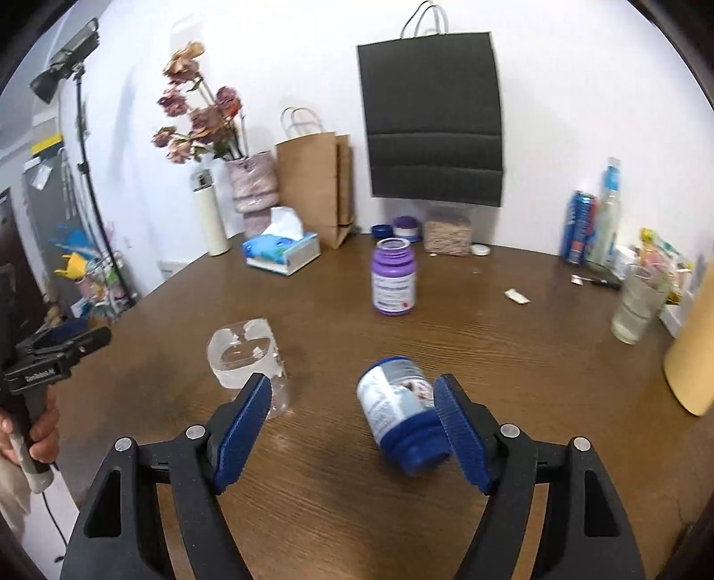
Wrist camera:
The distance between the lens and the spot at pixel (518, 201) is 50 cm.
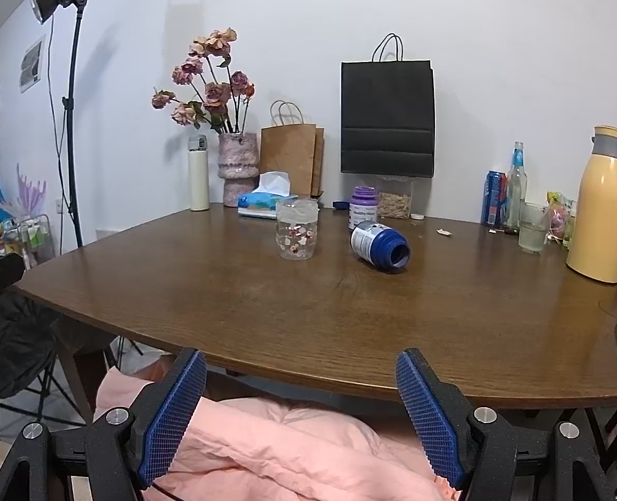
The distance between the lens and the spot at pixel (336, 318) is 35 cm.
